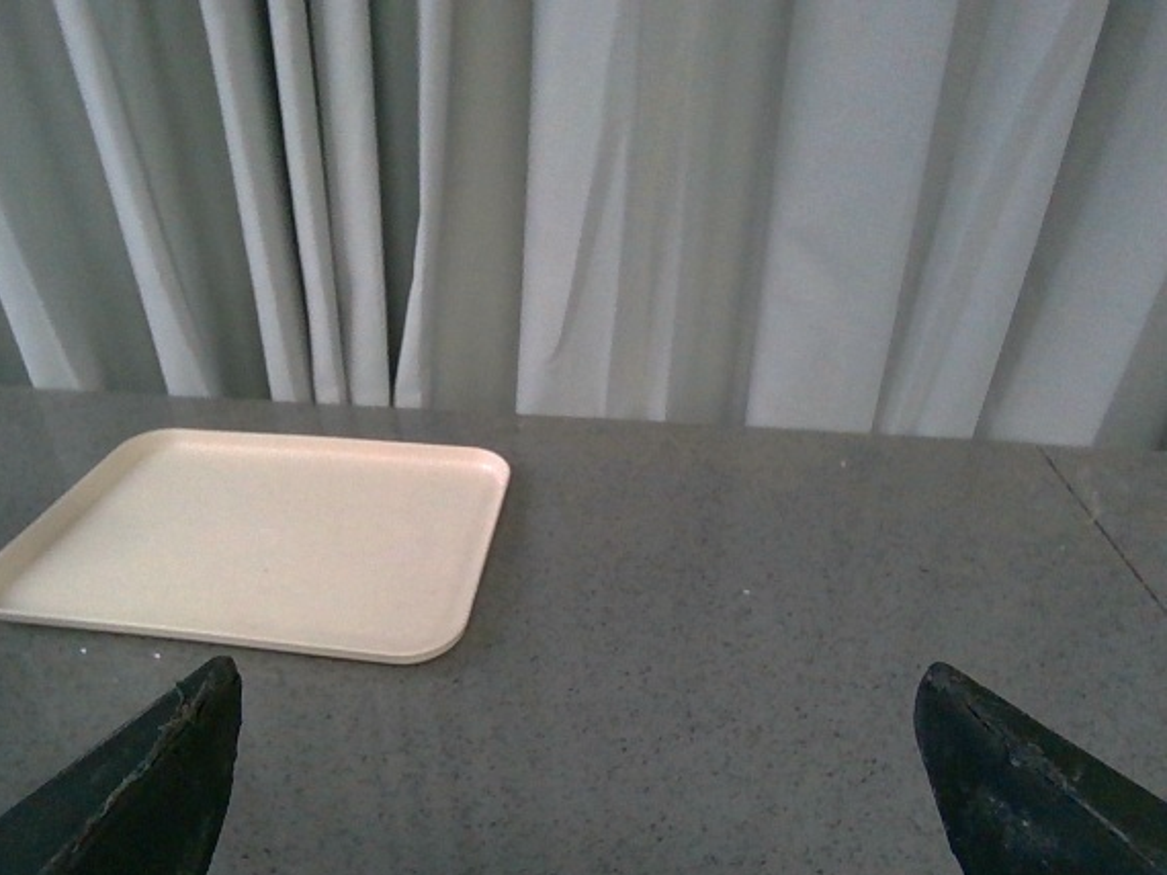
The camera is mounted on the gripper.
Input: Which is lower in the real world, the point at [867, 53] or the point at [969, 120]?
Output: The point at [969, 120].
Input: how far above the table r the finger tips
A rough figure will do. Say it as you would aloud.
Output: Twenty-four centimetres.
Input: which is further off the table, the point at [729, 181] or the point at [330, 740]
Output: The point at [729, 181].
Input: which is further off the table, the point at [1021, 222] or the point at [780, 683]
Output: The point at [1021, 222].
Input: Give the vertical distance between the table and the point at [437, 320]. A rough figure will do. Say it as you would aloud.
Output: Eight centimetres.
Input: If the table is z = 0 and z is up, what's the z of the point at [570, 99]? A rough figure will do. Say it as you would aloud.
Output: Twenty-five centimetres.
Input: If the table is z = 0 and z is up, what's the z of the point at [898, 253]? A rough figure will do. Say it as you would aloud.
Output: Fifteen centimetres.
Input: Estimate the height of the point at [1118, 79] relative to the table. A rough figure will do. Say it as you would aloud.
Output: Twenty-six centimetres.
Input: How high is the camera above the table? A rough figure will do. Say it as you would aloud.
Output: Thirty-one centimetres.
